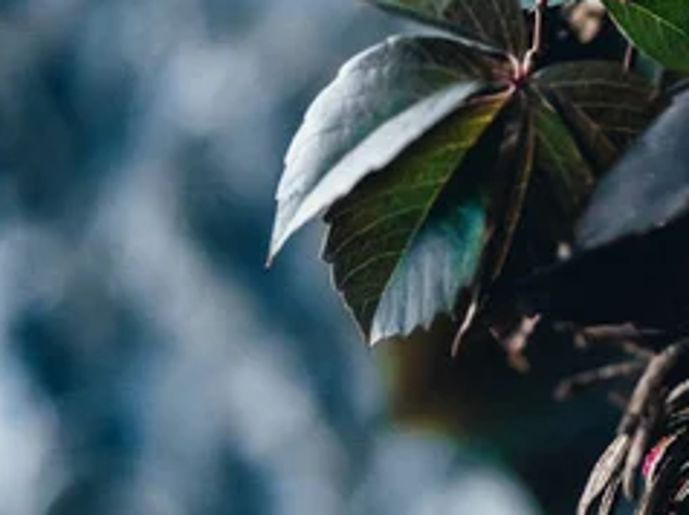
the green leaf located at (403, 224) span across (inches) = 1.6
